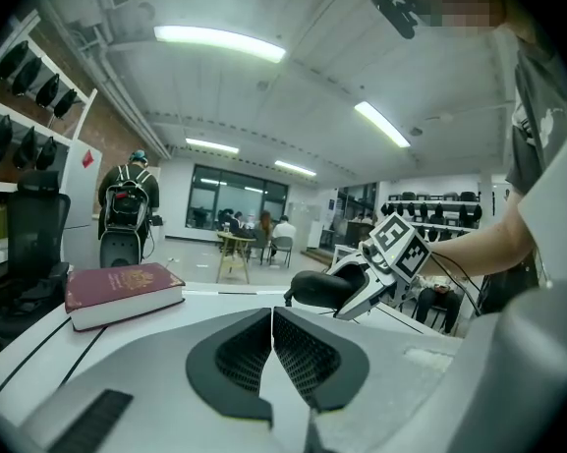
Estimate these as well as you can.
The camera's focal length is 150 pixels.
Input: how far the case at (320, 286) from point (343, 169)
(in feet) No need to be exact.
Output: ~15 feet
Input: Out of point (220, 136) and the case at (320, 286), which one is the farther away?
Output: The farther one is point (220, 136).
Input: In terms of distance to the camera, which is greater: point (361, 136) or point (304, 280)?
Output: Point (361, 136) is farther.
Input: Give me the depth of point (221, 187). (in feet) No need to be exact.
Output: Estimated at 14 feet.
